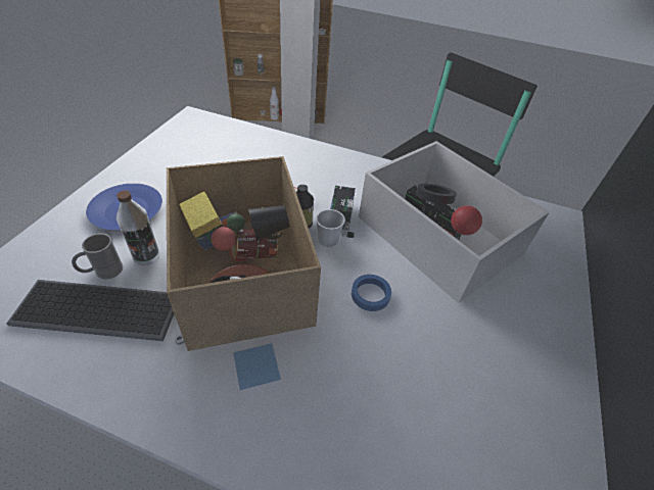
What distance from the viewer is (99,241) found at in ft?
3.417

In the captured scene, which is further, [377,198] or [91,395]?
[377,198]

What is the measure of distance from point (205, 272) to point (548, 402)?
871 millimetres

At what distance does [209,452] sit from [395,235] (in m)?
0.707

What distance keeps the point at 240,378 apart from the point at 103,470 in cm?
87.8

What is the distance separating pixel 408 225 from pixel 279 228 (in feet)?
1.192

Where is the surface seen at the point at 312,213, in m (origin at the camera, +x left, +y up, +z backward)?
(0.043, 0.091, -1.202)

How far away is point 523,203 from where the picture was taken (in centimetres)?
113.2

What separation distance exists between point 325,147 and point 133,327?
3.016 ft

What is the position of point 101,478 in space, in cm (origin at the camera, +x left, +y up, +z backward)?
(74.5, -77.2, -136.2)

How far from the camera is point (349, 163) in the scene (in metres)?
1.474

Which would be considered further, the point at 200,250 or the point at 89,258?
the point at 200,250

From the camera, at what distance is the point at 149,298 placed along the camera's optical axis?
1.007 meters

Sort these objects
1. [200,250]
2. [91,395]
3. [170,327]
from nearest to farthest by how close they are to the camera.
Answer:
[91,395], [170,327], [200,250]

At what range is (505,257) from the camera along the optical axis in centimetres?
109.2

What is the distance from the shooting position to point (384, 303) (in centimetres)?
103.2

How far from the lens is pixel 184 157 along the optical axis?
1435mm

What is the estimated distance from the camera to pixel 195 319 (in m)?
0.854

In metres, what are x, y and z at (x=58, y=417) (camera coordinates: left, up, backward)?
(0.968, -0.621, -1.486)

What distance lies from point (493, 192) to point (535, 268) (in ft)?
0.821

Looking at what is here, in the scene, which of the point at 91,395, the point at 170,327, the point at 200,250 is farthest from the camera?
the point at 200,250

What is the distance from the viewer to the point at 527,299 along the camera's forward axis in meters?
1.099
